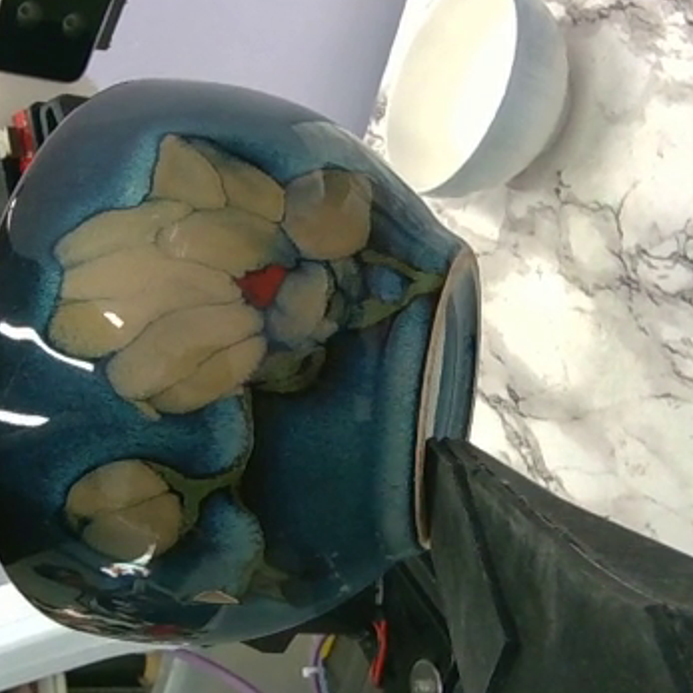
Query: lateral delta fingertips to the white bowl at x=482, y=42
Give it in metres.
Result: Around 0.141 m to the right.
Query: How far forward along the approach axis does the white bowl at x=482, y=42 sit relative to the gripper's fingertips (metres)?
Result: The white bowl at x=482, y=42 is 0.337 m ahead.
